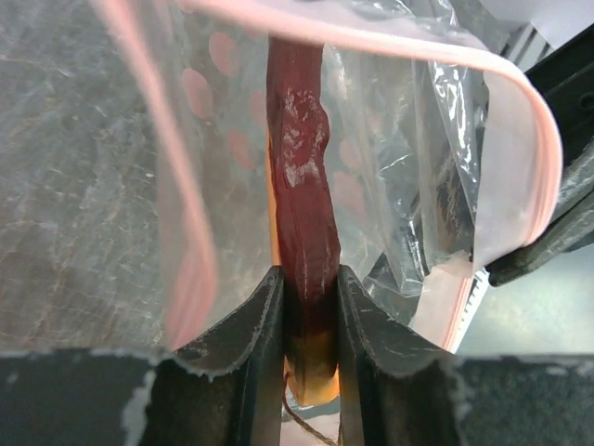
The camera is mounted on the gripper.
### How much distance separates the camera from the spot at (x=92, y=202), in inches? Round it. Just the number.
13

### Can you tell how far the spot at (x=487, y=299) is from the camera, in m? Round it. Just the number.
0.46

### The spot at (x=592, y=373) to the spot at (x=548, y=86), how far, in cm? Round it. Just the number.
16

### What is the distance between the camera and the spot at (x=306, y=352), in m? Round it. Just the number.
0.12

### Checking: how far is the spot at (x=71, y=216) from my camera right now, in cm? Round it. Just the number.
33

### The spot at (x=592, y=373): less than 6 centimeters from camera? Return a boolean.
True

